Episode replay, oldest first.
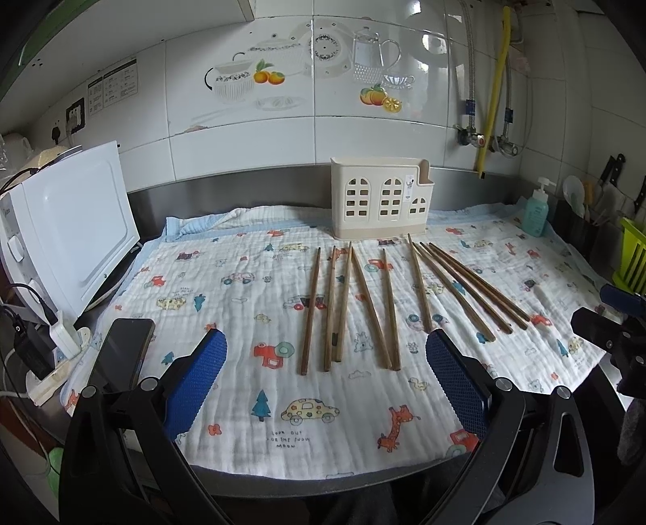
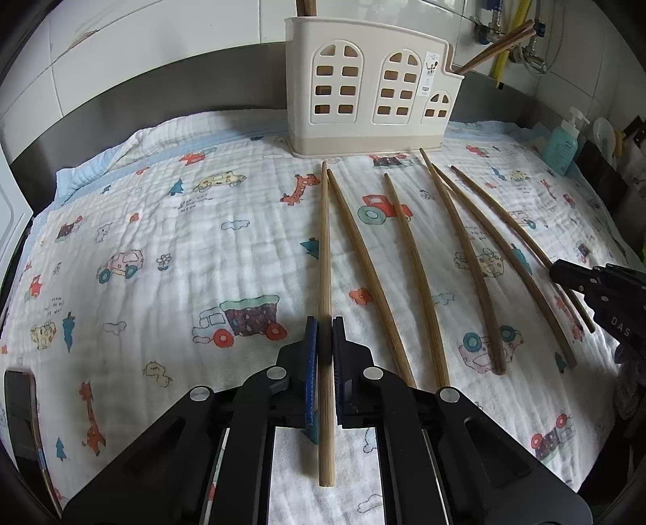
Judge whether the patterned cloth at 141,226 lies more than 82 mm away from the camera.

yes

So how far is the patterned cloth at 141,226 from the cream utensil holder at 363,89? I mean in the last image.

228 mm

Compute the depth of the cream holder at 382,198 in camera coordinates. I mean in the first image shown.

416 mm

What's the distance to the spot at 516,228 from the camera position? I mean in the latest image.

190 mm

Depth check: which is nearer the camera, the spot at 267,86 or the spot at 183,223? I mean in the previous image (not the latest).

the spot at 267,86

